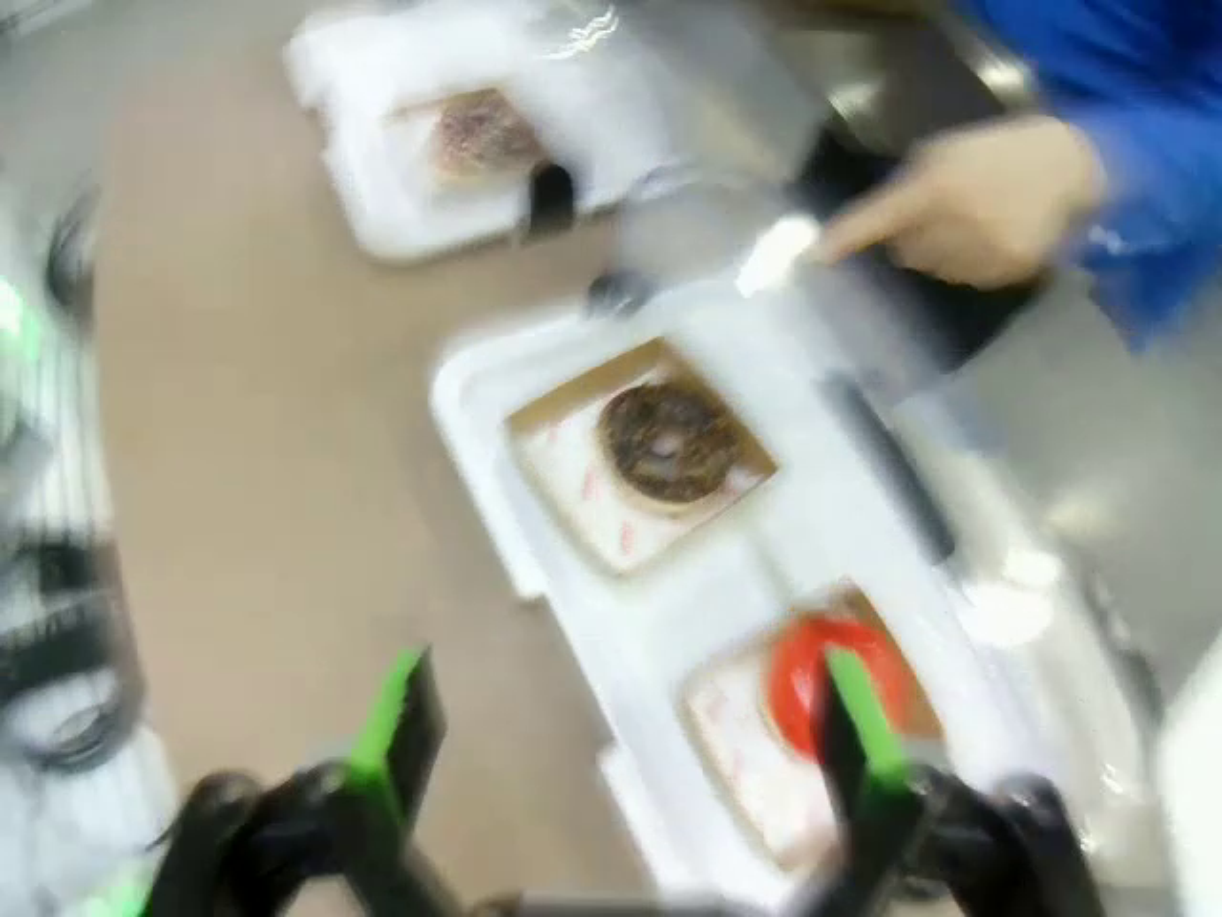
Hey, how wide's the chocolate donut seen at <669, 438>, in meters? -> 0.093 meters.
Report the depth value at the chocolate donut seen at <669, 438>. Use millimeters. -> 455 millimeters.
